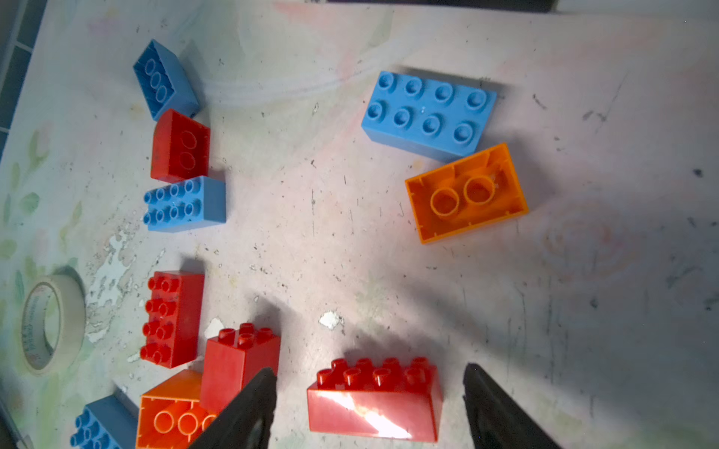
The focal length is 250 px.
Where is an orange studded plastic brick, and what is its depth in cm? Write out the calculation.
Position in the image: (468, 195)
Edge pixels: (453, 162), (475, 228)
Apparent size = sqrt((475 - 453)^2 + (228 - 162)^2) = 70 px
Actual size ≈ 3.3 cm
Distance from the camera = focal length * actual size / apparent size = 250 * 3.3 / 70 = 11.8 cm
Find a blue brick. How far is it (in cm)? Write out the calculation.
Position in the image: (428, 117)
Edge pixels: (371, 98), (482, 131)
Apparent size = sqrt((482 - 371)^2 + (131 - 98)^2) = 116 px
Actual size ≈ 6.3 cm
Distance from the camera = focal length * actual size / apparent size = 250 * 6.3 / 116 = 13.6 cm
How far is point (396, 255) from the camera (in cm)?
15.2
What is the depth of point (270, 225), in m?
0.187
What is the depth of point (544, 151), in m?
0.130
